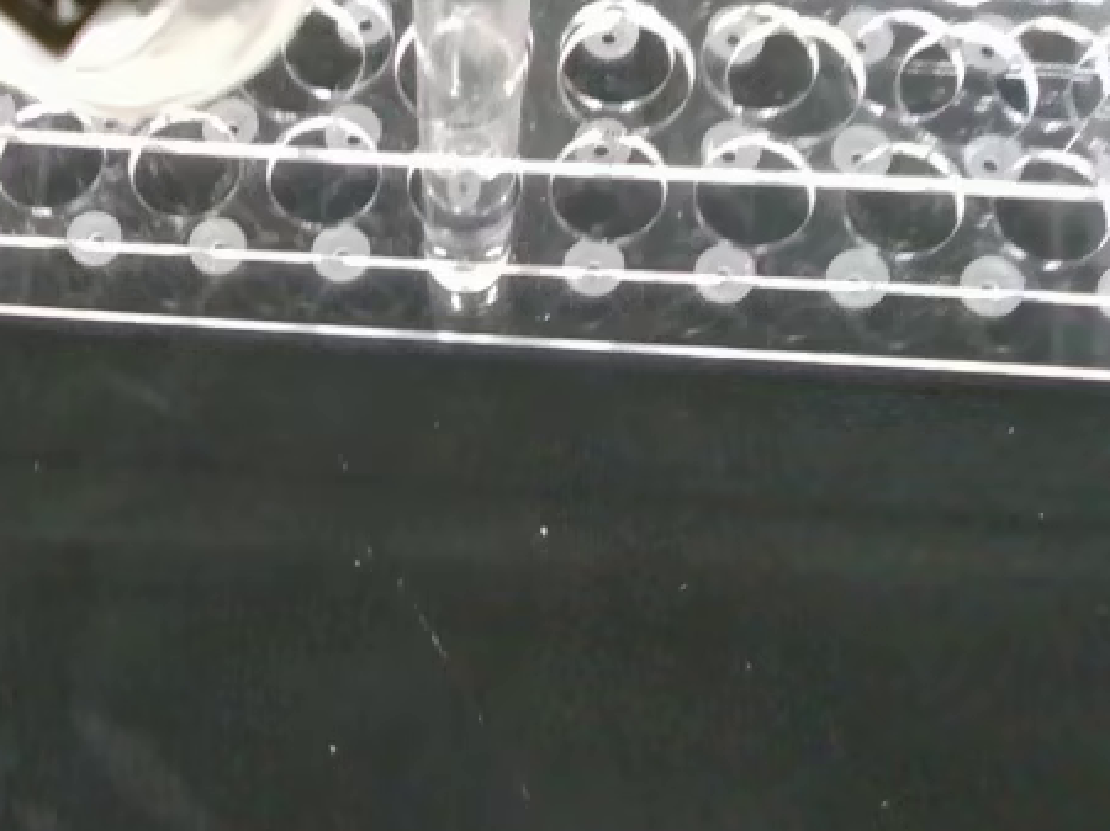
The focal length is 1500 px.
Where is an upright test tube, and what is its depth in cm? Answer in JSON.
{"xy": [464, 109], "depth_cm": 22.7}
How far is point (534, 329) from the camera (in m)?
0.29
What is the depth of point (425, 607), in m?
0.27
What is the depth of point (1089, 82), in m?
0.29
